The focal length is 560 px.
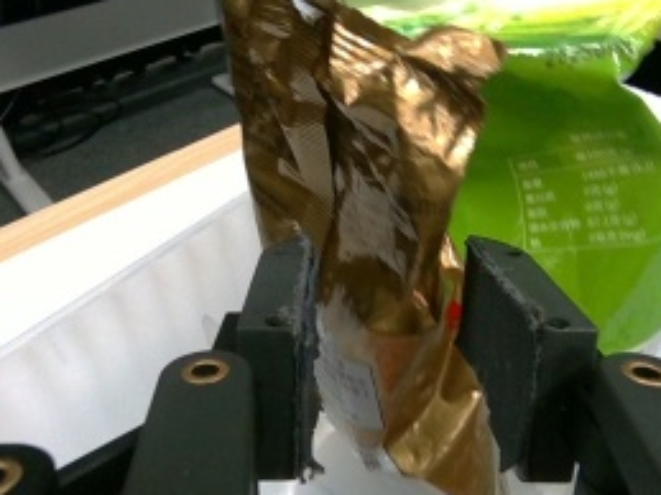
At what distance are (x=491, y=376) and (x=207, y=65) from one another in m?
2.120

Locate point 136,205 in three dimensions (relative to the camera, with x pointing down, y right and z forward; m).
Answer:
(-0.027, -0.124, 0.357)

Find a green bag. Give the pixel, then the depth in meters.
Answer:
[580, 197], 0.178 meters

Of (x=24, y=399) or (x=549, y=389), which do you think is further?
(x=24, y=399)

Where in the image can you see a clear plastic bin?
[80,363]

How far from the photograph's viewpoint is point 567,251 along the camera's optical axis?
0.185 meters

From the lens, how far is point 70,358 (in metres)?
0.170

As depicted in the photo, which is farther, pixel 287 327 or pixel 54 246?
pixel 54 246

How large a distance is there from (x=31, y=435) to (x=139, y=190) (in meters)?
0.240

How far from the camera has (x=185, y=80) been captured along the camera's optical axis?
1954mm

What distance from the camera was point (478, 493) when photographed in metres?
0.144

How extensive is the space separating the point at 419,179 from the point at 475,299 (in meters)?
0.031

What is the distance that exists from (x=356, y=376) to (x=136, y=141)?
1711 mm

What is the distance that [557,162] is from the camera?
0.179 metres

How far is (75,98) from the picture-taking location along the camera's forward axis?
6.133 ft

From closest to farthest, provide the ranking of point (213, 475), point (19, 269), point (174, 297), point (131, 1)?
point (213, 475) < point (174, 297) < point (19, 269) < point (131, 1)

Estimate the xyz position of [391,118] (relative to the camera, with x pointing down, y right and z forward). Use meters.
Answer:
(-0.017, 0.008, 0.072)

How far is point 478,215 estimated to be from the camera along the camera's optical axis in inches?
7.85

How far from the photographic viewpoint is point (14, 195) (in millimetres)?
1454

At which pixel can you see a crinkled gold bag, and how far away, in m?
[363,197], 0.084 m
